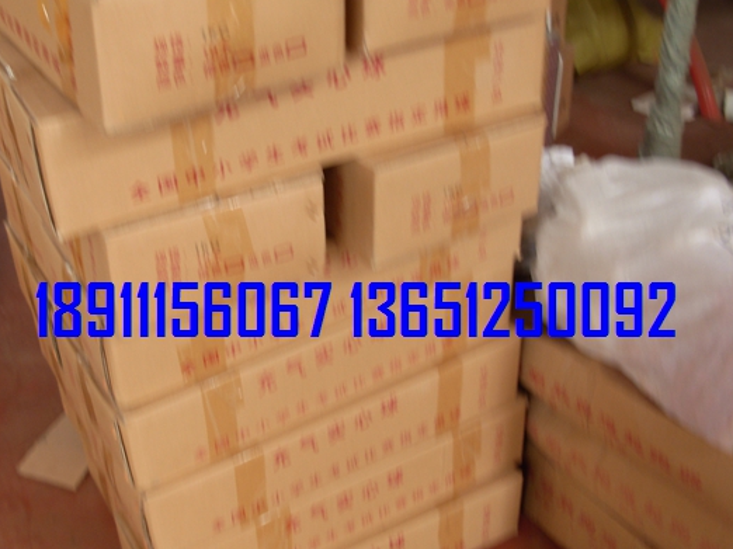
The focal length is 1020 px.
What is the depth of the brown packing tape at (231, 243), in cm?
129.8
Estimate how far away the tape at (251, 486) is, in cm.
155.7
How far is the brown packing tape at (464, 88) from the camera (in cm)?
134.3
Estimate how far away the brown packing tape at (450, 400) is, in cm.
170.3
